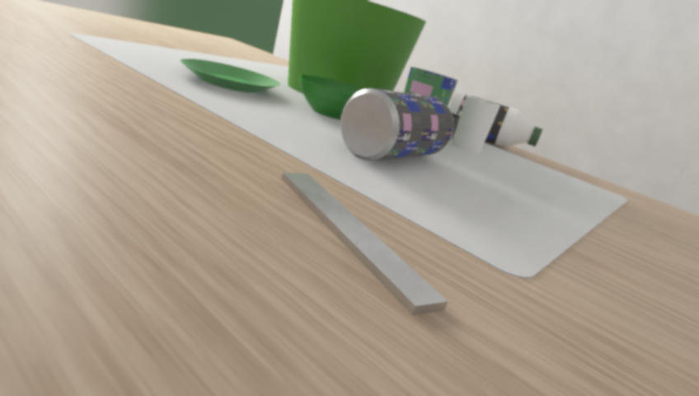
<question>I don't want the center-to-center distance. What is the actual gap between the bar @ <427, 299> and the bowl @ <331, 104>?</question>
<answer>about 23.2 cm</answer>
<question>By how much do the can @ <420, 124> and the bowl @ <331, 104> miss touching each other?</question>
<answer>about 5.8 cm</answer>
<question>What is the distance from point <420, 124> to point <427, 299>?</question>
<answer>about 24.9 cm</answer>
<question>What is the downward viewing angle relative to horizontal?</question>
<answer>about 20 degrees</answer>
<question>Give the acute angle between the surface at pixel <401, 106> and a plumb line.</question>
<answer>about 50 degrees</answer>
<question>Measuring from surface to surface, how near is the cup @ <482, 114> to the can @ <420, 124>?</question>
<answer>about 11.5 cm</answer>
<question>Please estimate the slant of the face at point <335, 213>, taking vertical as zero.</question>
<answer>about 90 degrees</answer>
